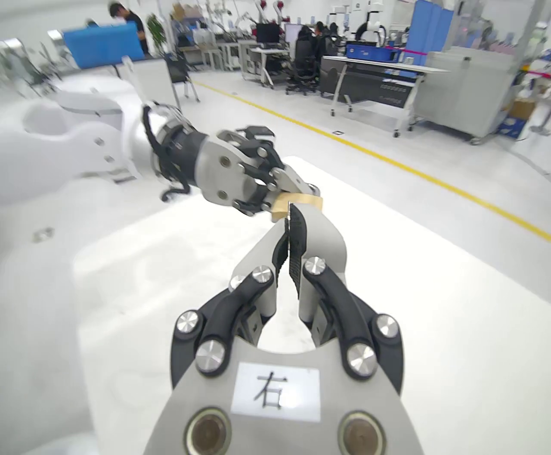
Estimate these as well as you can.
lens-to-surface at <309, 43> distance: 351 cm.
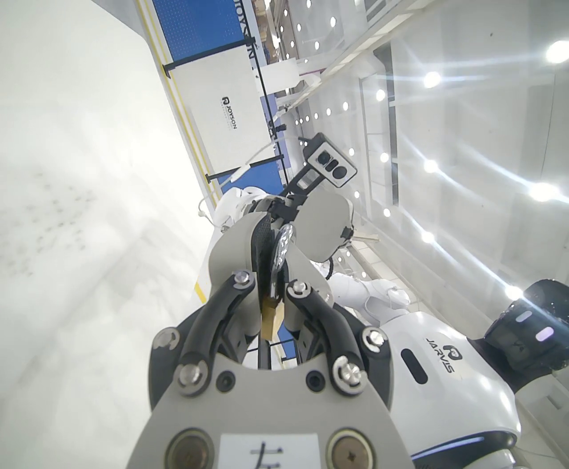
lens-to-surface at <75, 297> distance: 21 cm.
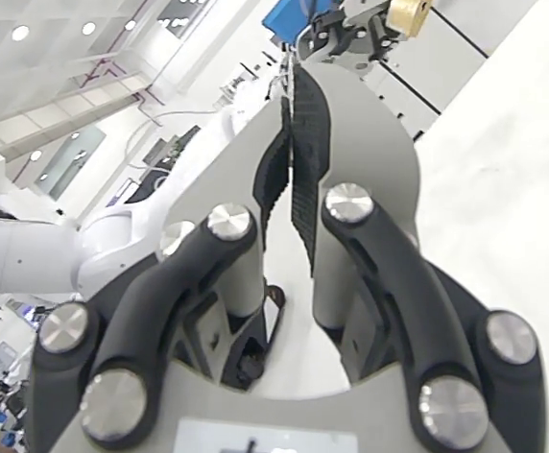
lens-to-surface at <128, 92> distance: 638 cm.
